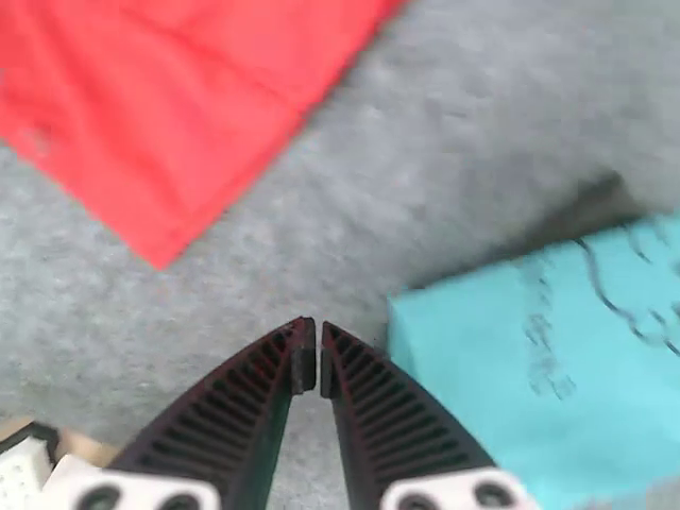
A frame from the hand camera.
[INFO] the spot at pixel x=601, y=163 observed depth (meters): 0.255
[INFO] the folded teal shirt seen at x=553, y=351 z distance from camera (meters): 0.244
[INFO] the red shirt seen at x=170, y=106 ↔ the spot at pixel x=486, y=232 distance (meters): 0.168
